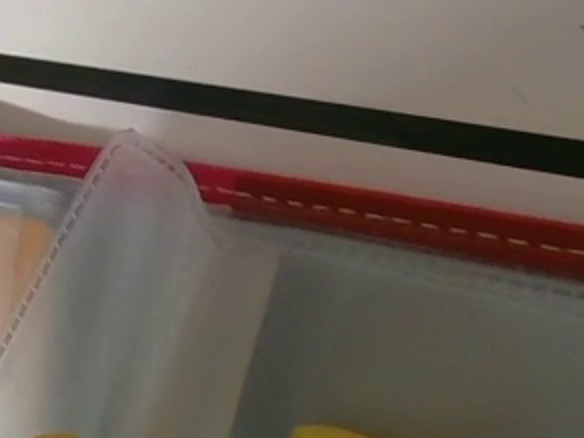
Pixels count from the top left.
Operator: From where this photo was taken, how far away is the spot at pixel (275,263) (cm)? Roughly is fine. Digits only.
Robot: 9
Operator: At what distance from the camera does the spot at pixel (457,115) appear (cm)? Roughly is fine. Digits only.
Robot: 9
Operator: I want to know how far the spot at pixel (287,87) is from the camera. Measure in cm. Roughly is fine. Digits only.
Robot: 9
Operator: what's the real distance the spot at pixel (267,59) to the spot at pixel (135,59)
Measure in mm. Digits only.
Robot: 18
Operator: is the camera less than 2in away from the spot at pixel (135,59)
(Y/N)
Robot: N
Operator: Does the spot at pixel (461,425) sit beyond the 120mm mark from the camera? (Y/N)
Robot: N
